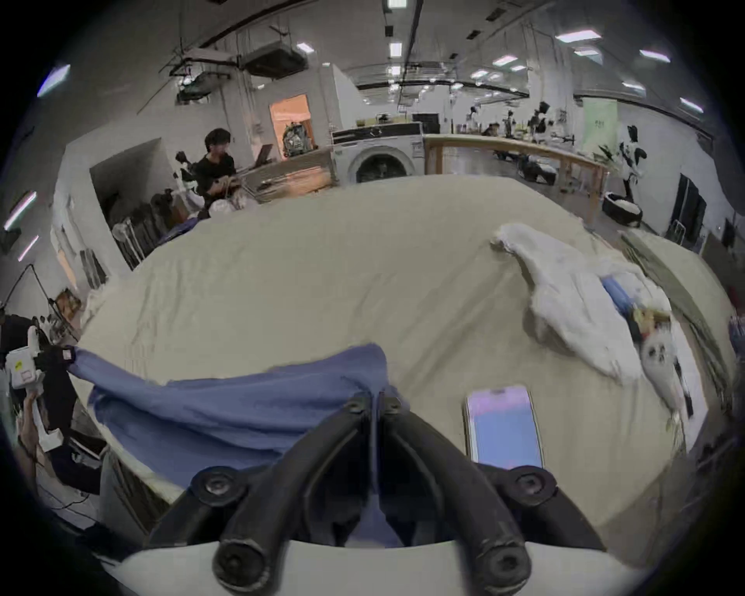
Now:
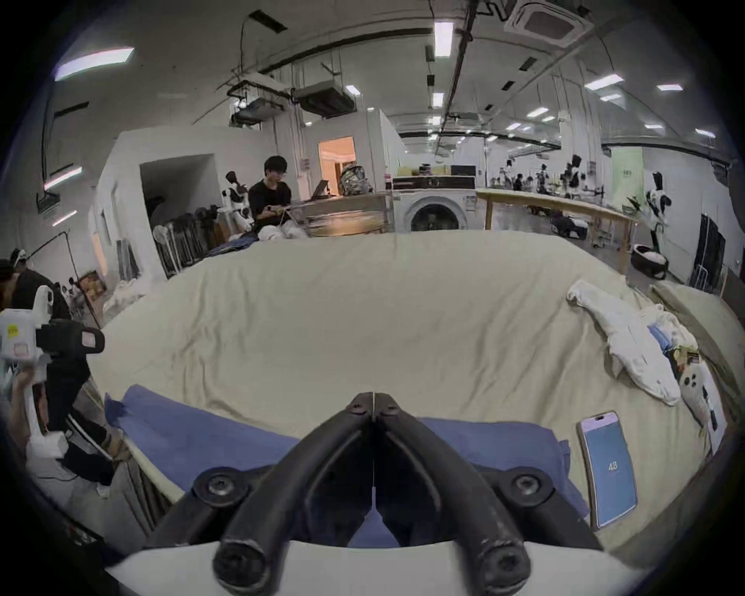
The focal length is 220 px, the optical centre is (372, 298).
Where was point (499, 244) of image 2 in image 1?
[430, 188]
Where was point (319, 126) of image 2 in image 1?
[270, 88]
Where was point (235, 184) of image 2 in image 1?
[186, 163]
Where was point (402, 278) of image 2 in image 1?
[314, 236]
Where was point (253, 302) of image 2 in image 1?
[186, 283]
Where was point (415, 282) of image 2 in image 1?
[325, 239]
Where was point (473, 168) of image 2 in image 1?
[435, 116]
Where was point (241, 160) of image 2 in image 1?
[189, 138]
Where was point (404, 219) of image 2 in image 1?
[349, 173]
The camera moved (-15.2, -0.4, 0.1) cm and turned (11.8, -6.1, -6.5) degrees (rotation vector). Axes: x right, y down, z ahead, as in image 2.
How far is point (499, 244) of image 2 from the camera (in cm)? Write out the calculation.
Match in image 1: (430, 188)
Lens distortion: too large to triangulate
Depth: about 74.2 cm
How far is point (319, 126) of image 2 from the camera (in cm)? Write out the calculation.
Match in image 1: (270, 88)
Lens distortion: too large to triangulate
Depth: about 524.5 cm
